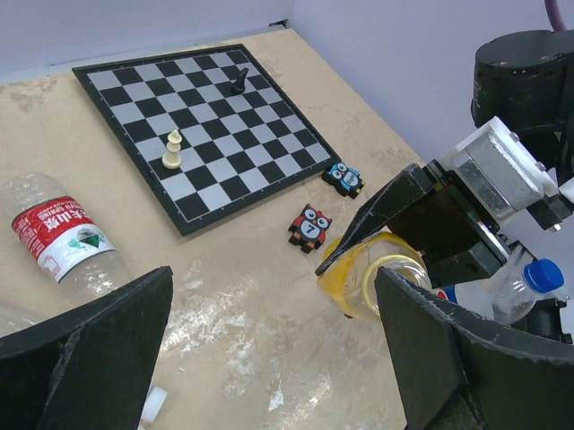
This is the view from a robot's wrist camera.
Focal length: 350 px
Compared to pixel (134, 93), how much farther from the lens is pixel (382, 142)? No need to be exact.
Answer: It's 20 centimetres farther away.
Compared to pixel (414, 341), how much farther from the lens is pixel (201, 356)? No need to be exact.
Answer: It's 30 centimetres farther away.
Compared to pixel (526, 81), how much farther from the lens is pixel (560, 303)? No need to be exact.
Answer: It's 21 centimetres farther away.
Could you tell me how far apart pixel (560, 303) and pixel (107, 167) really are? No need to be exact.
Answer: Estimated: 61 centimetres.
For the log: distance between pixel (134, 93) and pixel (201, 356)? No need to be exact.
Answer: Approximately 40 centimetres.
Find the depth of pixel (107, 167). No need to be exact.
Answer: About 48 centimetres.
